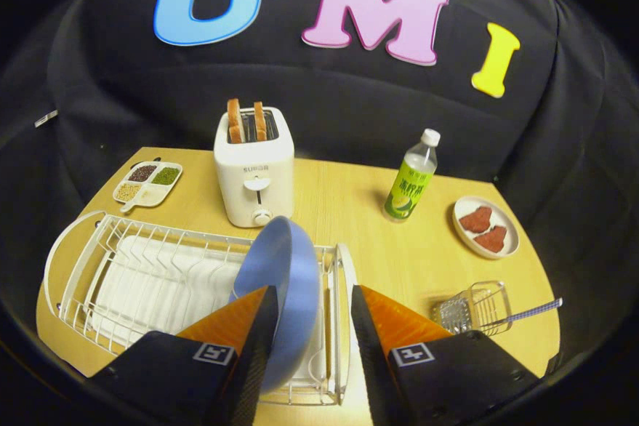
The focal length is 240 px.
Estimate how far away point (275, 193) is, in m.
0.358
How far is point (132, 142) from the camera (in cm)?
55.1
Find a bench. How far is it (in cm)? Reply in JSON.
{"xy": [360, 212], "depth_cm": 47.5}
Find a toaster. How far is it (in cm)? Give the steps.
Location: (255, 169)
Endpoints: (215, 163), (294, 163)
Size in pixels = 294 - 215 = 79 px
Real size ≈ 11.1 cm
Depth = focal length · real size / size in pixels = 240 · 11.1 / 79 = 33.7 cm
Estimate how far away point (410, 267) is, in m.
0.377
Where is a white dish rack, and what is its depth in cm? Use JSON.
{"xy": [140, 278], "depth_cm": 27.1}
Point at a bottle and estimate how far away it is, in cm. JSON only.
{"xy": [411, 179], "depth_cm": 38.5}
